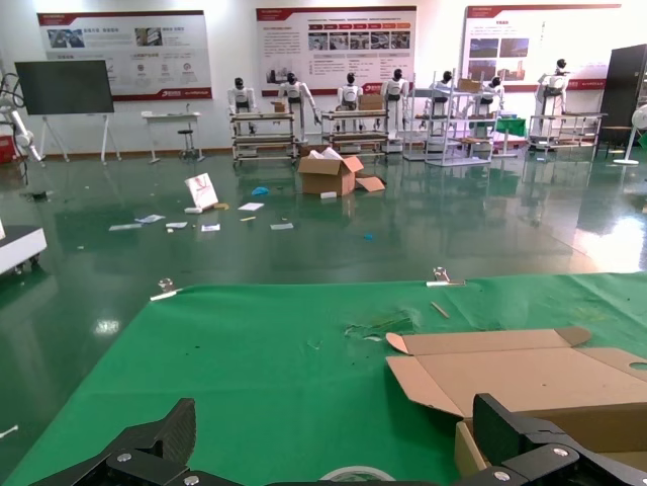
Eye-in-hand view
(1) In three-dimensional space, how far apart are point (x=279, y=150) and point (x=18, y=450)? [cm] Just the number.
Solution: 493.1
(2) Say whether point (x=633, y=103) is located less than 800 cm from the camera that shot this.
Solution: Yes.
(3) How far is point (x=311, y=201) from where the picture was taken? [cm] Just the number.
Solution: 411.8
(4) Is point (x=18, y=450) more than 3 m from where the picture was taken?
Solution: No.
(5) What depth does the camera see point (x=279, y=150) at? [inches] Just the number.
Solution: 227.4
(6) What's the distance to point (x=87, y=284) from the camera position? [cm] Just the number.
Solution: 241.8
